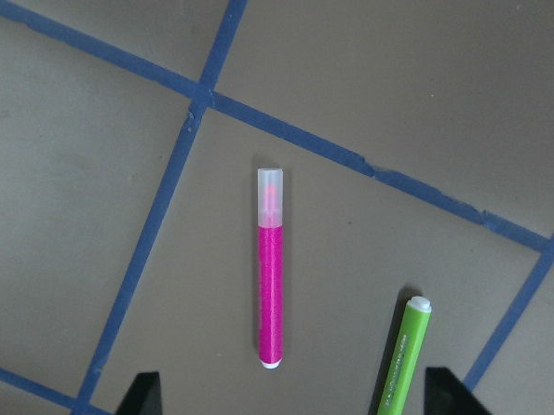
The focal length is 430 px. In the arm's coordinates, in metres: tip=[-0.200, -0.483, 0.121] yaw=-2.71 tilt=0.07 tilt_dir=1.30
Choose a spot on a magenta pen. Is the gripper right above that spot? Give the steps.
Magenta pen: at (269, 177)
Going straight down, the gripper lands at: (285, 280)
Error right in the image ≈ -0.008 m
Error up in the image ≈ 0.068 m
Image right, in the arm's axes = (cos(yaw), sin(yaw)) = (cos(-2.71), sin(-2.71)) = (-0.908, -0.418)
Image up, in the arm's axes = (-sin(yaw), cos(yaw)) = (0.418, -0.908)
Move = error right × image right + error up × image up = -0.008 × (-0.908, -0.418) + 0.068 × (0.418, -0.908) = (0.036, -0.058) m
Target = tip + move = (-0.200, -0.483) + (0.036, -0.058) = (-0.164, -0.541) m
Distance to move = √(0.036² + (-0.058)²) = 0.068 m
Lined up (within 0.02 m)? 0.068 ≥ 0.02, so no
